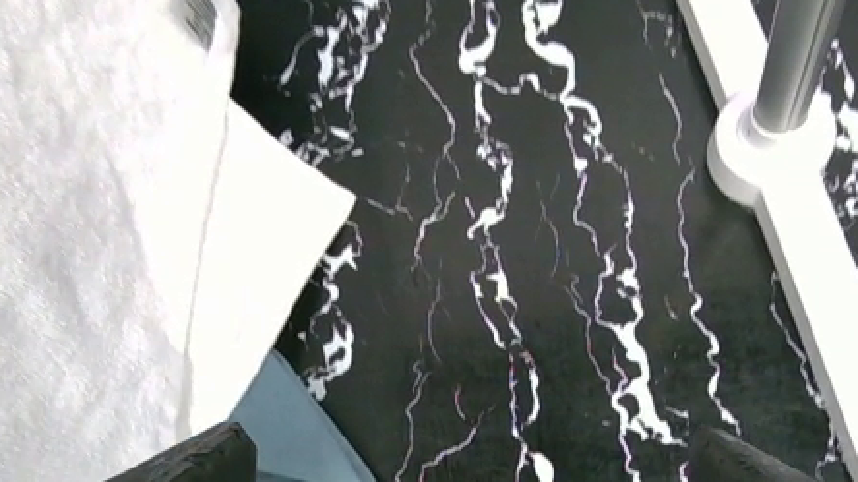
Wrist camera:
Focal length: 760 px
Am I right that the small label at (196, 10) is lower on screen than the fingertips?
No.

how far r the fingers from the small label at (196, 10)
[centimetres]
My estimate: 30.8cm.

